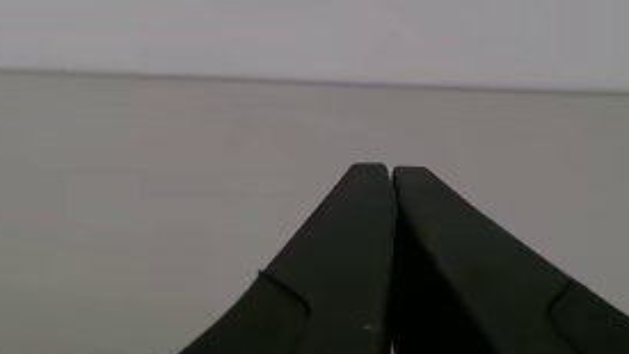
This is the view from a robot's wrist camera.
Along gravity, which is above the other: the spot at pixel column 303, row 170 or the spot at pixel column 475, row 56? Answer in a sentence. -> The one that's higher is the spot at pixel column 475, row 56.
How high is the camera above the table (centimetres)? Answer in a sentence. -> The camera is 45.2 cm above the table.
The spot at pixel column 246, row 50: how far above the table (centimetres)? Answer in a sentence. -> Measured up from the table, the spot at pixel column 246, row 50 is at 3.6 cm.
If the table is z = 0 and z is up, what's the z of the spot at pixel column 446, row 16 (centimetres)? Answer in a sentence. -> Measured up from the table, the spot at pixel column 446, row 16 is at 7.3 cm.
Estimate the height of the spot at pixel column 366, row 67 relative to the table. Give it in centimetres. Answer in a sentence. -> The spot at pixel column 366, row 67 is 2.0 cm above the table.
